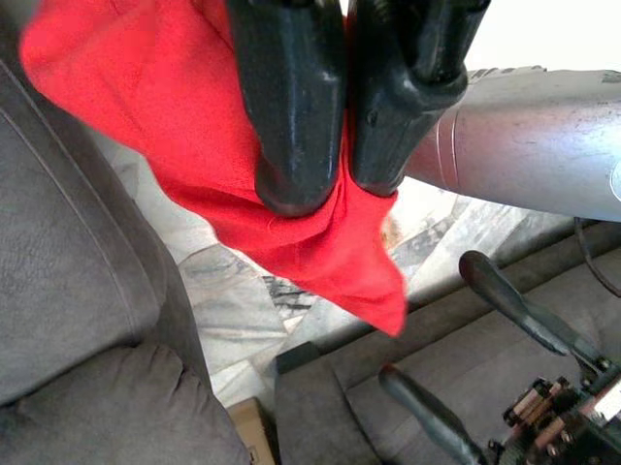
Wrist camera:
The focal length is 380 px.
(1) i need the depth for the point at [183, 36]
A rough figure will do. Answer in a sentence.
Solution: The camera is 87 mm from the point at [183, 36].
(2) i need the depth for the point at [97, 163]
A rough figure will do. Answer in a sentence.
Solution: The camera is 419 mm from the point at [97, 163].
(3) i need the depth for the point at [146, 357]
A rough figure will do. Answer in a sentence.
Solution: The camera is 398 mm from the point at [146, 357].
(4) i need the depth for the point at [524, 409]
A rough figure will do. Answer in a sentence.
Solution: The camera is 213 mm from the point at [524, 409].
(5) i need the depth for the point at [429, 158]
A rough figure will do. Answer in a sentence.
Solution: The camera is 297 mm from the point at [429, 158].
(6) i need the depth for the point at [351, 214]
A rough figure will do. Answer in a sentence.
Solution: The camera is 88 mm from the point at [351, 214].
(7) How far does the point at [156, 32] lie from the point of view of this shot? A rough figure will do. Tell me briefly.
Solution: 89 mm, roughly.
